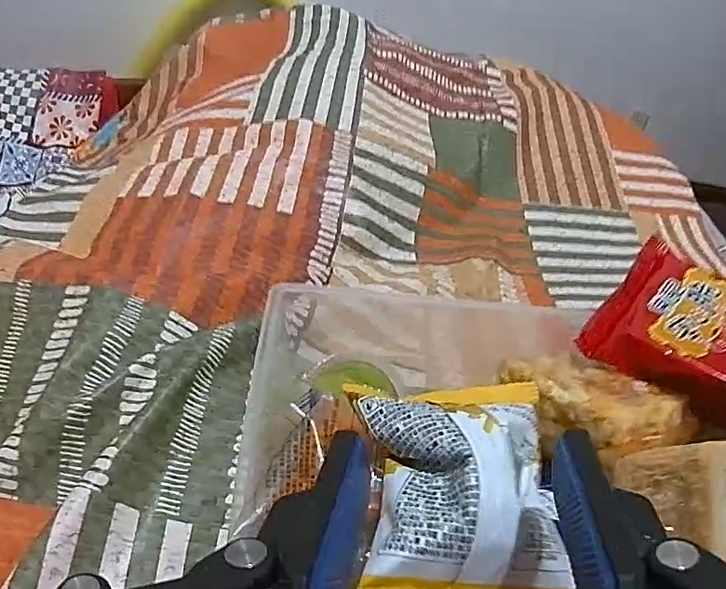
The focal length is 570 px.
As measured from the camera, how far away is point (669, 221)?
21.76 inches

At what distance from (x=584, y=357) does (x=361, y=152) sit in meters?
0.316

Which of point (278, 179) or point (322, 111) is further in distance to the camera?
point (322, 111)

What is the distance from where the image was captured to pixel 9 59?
4.007ft

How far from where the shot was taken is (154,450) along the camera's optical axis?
0.763 feet

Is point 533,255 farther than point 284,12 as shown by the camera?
No

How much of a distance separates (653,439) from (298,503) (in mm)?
143

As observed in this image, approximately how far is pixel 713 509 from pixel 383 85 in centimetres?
52.5

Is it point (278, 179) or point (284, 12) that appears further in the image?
point (284, 12)

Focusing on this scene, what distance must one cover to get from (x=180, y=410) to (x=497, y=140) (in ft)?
1.542

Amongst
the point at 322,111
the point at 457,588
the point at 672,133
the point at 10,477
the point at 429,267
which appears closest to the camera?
the point at 457,588

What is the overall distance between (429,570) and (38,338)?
239 millimetres

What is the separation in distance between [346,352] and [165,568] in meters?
0.124

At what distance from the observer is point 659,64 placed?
1.511 m

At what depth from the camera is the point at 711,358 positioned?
20.6 cm

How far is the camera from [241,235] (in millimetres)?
408

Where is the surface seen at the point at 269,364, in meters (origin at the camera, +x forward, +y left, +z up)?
(0.205, 0.034, -0.025)

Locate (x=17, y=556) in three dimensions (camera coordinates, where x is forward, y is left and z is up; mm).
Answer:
(189, 149, -105)

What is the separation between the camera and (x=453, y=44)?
1424 mm

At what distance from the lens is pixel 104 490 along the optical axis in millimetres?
210

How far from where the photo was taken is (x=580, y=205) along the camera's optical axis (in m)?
0.564

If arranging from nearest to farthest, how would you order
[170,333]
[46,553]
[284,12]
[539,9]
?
[46,553]
[170,333]
[284,12]
[539,9]

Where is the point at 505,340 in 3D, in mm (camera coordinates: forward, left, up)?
(252, -64, -21)
